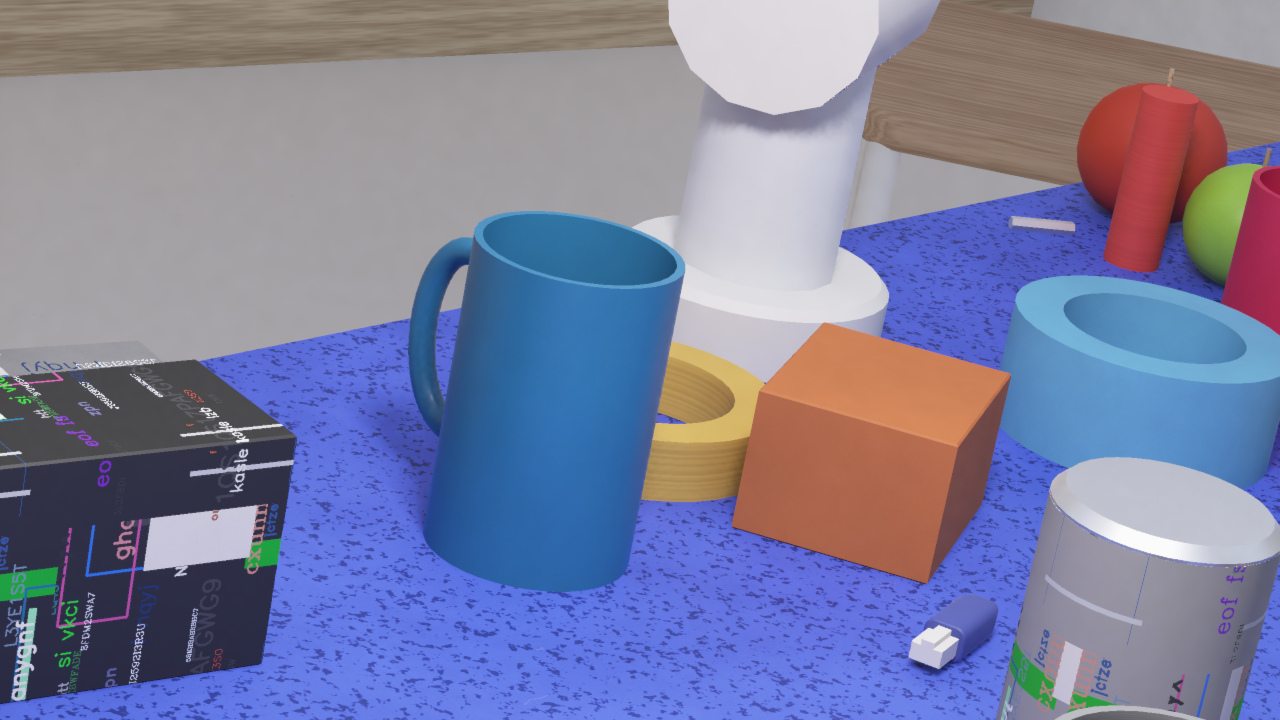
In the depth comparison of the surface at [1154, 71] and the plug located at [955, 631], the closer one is the plug located at [955, 631].
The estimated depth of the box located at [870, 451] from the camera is 1.30 m.
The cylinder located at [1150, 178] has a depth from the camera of 1.69 m.
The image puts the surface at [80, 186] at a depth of 3.79 m.
